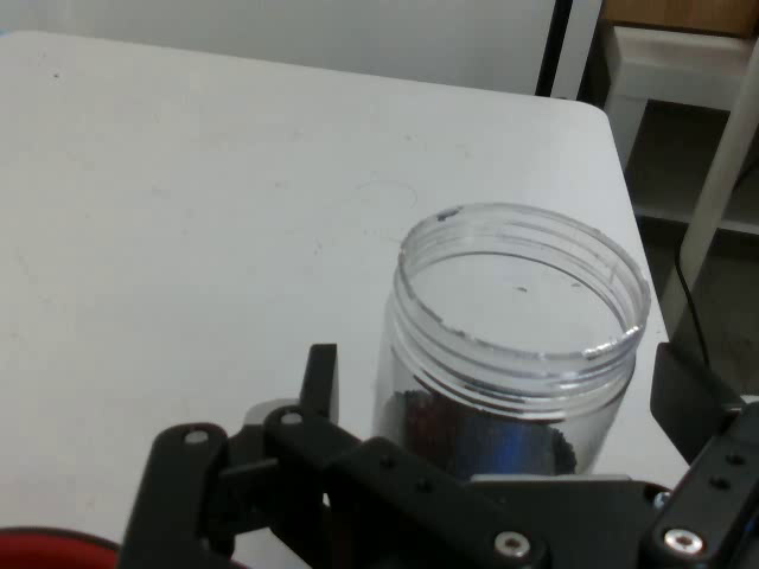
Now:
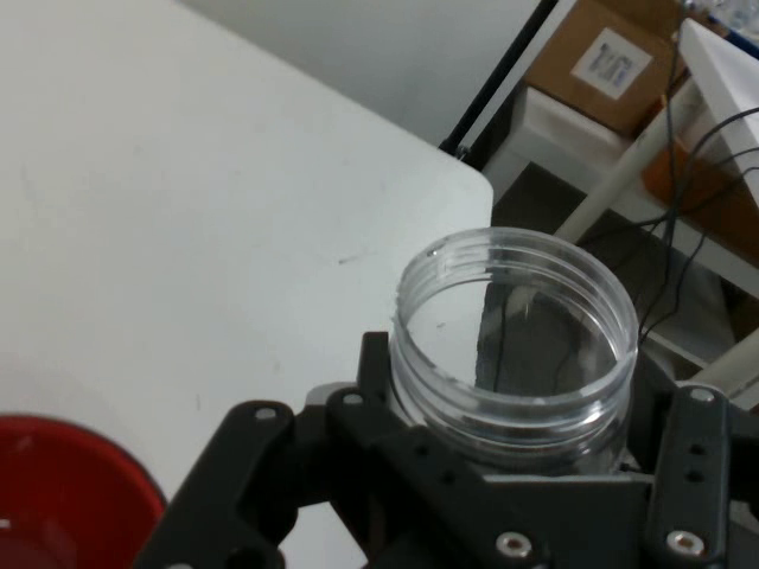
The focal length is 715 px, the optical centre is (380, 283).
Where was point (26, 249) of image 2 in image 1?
[22, 330]
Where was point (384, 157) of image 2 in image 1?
[455, 119]
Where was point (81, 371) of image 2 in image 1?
[101, 457]
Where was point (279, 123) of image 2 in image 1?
[318, 123]
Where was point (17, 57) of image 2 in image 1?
[6, 146]
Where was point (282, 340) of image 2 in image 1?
[374, 348]
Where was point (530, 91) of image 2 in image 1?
[617, 29]
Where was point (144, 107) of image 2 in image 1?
[156, 151]
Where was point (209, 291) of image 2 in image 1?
[263, 315]
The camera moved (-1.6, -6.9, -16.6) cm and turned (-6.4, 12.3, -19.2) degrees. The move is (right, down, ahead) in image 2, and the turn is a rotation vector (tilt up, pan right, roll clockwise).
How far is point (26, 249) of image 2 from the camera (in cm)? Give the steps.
Match in image 1: (22, 330)
Lens distortion: small
With the camera's turn undone = (22, 330) rotated by (6.4, -12.3, 19.2) degrees = (-179, 84)
Shift in x = -179 - 26 = -205 px
Pixels from centre = -179 - 380 = -559 px
Depth = (focal length * move right - pixels from centre * move ahead) / shift = (715 * (-1.6) - (-559) * (-16.6)) / (-205) = (-1144 - 9279.4) / (-205) = -10423.4 / (-205) = 50.8 cm
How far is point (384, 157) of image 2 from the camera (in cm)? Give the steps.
Match in image 1: (455, 119)
Lens distortion: small
With the camera's turn undone = (455, 119) rotated by (6.4, -12.3, 19.2) degrees = (368, 44)
Shift in y = 44 - 157 = -113 px
Pixels from centre = 44 - 283 = -239 px
Depth = (focal length * move down - pixels from centre * move ahead) / shift = (715 * (-6.9) - (-239) * (-16.6)) / (-113) = (-4933.5 - 3967.4) / (-113) = -8900.9 / (-113) = 78.8 cm
